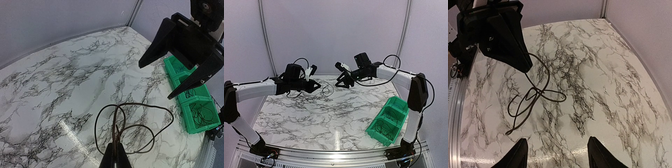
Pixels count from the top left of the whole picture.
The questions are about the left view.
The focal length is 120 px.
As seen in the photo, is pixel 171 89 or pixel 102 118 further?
pixel 171 89

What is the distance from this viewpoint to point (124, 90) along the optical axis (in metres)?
0.387

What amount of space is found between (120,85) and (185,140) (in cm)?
31.0

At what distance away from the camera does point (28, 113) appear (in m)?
0.251

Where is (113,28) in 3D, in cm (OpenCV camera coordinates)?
(-0.3, -33.2, 62.4)

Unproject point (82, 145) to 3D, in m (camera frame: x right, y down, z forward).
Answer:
(-0.076, 0.143, 0.254)

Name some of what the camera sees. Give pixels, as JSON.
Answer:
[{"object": "strands", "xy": [116, 135]}]

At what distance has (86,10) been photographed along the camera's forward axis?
434mm

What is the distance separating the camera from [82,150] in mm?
248

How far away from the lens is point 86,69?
393 millimetres

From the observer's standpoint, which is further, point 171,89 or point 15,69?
point 171,89

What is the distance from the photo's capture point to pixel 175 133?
34.4 cm

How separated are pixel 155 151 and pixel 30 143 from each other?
0.335 meters

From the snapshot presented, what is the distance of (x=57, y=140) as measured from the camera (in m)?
0.241

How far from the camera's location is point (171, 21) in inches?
5.16

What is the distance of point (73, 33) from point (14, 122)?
436mm

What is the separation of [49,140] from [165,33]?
315 mm

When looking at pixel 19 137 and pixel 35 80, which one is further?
pixel 35 80
